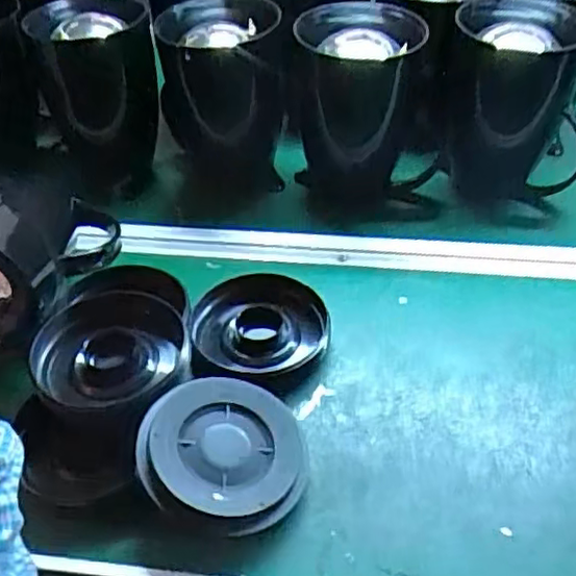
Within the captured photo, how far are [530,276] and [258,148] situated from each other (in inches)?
13.86

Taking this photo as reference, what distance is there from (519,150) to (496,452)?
0.358 m

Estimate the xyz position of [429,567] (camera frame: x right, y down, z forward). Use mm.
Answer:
(96, 188, 462)

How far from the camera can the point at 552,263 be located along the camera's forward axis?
67.9 cm

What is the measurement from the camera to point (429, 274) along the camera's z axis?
0.677 meters

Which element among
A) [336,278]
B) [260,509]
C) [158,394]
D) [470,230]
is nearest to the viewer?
[260,509]

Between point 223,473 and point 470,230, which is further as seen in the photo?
point 470,230

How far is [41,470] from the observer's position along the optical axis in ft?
1.709

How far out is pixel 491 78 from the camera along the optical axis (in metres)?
0.708

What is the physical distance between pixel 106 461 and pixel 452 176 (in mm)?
488

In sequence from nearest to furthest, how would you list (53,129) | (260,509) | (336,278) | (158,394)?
(260,509) → (158,394) → (336,278) → (53,129)

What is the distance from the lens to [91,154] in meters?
0.858

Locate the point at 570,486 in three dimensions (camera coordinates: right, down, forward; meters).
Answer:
(0.208, 0.146, 0.504)

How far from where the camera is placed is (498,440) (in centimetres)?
53.3

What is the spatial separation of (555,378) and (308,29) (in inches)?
16.84

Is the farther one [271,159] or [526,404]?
[271,159]

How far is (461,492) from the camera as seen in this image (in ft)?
1.632

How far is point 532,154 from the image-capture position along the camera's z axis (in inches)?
28.96

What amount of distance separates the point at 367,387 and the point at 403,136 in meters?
0.328

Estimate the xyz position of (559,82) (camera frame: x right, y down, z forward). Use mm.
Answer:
(273, -206, 683)

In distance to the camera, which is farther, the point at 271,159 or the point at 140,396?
the point at 271,159

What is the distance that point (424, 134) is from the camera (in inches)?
30.03

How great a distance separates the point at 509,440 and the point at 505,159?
33.8cm
